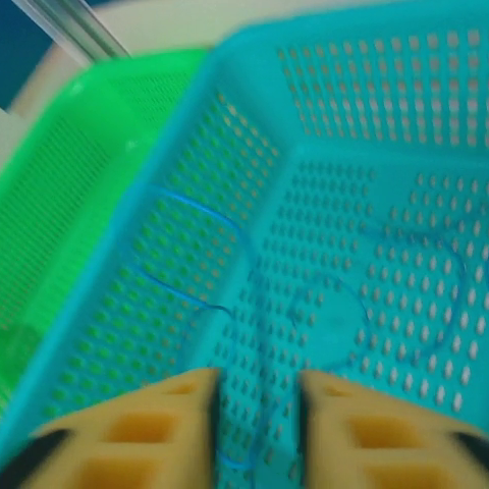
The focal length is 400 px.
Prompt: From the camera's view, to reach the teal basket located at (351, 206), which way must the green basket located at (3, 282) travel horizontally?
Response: right

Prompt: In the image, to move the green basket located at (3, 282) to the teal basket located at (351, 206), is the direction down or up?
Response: up

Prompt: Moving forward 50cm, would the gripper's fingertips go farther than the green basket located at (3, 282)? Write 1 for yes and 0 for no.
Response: 1

